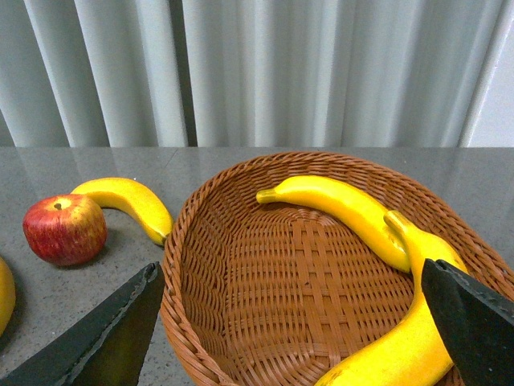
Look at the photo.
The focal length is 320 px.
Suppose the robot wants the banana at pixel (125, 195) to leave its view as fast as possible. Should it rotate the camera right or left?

right

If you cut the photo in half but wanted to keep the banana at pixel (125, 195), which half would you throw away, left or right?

right

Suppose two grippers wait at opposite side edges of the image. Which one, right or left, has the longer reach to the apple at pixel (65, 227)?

right

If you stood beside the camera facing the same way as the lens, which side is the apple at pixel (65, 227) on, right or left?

left

